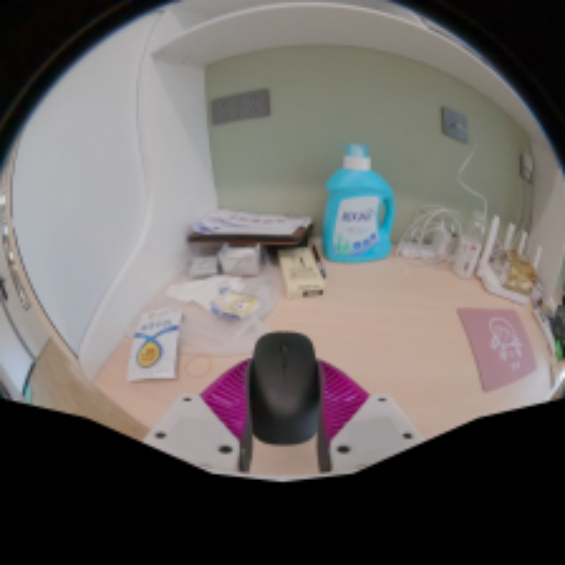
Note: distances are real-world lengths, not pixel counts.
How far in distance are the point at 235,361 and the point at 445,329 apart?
37.5 centimetres

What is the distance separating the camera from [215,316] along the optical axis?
368 millimetres

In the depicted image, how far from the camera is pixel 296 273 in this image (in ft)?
1.42

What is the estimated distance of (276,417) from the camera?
0.349 feet

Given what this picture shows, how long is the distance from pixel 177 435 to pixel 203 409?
0.02m

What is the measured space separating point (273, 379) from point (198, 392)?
0.21 m

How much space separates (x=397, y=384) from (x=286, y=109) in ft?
2.09

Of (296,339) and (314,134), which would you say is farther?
(314,134)

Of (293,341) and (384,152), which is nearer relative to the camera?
(293,341)

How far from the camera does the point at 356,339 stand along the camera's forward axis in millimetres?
331

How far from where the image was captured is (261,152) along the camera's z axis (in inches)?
20.76

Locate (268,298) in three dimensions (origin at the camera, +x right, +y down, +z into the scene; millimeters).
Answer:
(-26, 31, 395)

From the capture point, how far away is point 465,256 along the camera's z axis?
1.325 ft

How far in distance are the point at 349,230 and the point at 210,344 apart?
362 mm

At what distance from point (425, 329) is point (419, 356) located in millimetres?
67

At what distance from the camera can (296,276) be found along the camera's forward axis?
0.43 meters

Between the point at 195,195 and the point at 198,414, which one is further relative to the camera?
the point at 195,195

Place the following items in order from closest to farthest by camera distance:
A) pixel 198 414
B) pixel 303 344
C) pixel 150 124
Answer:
pixel 198 414 → pixel 303 344 → pixel 150 124

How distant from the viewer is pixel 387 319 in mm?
361

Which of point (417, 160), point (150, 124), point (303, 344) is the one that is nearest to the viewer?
point (303, 344)

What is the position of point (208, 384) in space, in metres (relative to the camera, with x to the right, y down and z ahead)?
(-0.106, 0.146, 0.276)

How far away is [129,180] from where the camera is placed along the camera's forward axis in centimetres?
32.5

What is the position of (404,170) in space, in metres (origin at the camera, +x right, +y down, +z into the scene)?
(0.319, -0.292, 0.458)
